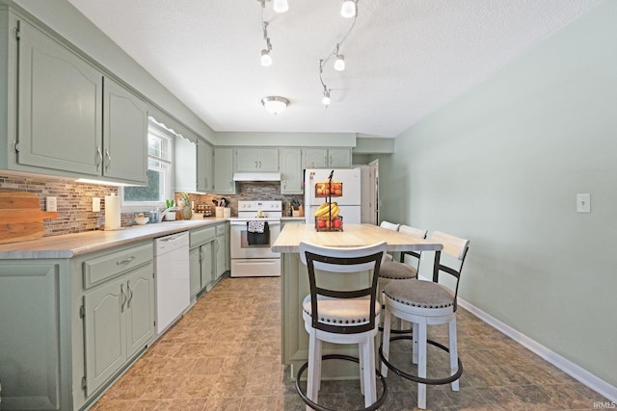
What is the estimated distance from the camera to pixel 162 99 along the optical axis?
2508 mm

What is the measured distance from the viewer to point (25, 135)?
49.7 inches

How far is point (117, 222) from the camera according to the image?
2105mm

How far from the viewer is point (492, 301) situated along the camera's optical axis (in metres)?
2.25

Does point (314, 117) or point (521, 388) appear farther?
point (314, 117)

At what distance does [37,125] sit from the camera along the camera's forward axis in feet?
4.33

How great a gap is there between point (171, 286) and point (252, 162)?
253 centimetres

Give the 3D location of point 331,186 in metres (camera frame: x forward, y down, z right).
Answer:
(1.92, -0.15, 0.18)

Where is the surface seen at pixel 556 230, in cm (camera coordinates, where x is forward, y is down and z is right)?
(172, 18, 174)

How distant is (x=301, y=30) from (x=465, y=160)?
6.99ft

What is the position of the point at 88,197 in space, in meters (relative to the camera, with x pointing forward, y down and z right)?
(2.04, -0.06, -1.82)

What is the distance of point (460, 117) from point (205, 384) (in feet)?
11.0

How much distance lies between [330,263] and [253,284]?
8.79 feet

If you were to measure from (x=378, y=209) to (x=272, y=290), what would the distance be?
2.68 meters

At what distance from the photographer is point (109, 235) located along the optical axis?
176 cm

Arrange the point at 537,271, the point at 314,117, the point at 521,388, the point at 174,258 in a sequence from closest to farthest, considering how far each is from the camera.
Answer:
the point at 521,388 → the point at 537,271 → the point at 174,258 → the point at 314,117

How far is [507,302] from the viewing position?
2094 mm

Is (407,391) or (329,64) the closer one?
(407,391)

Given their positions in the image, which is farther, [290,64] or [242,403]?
[290,64]

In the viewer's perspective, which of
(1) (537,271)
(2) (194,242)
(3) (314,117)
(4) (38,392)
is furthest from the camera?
(3) (314,117)

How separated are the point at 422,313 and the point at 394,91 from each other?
2.25 m

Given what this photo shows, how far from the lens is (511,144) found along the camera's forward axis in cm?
209

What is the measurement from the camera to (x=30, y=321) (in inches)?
47.4
